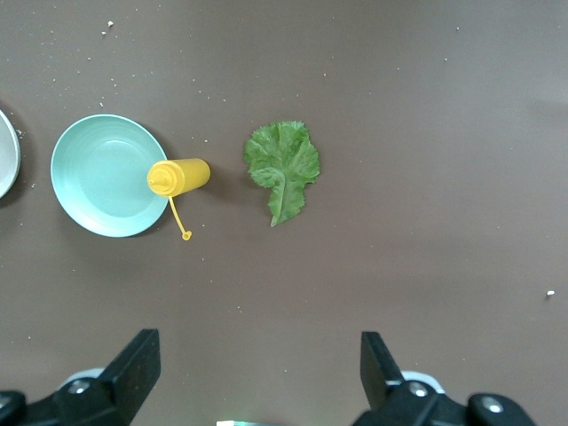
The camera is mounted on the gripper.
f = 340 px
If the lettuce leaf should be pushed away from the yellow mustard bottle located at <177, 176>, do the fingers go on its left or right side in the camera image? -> left
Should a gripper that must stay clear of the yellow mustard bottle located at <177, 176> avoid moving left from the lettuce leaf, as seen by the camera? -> yes
